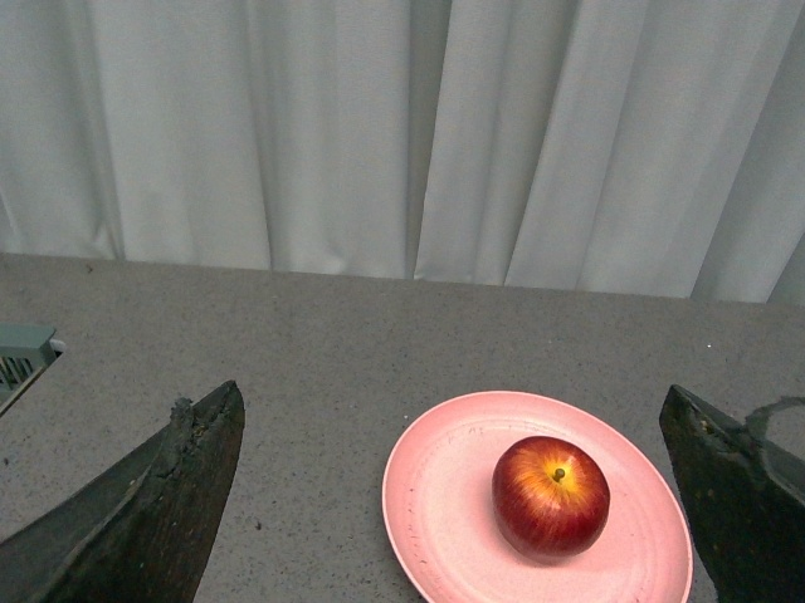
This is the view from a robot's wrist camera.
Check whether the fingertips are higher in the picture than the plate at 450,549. yes
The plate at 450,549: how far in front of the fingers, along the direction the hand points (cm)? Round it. about 15 cm
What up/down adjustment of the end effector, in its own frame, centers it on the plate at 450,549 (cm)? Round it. down: 27 cm
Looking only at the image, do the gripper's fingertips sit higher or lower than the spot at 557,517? higher
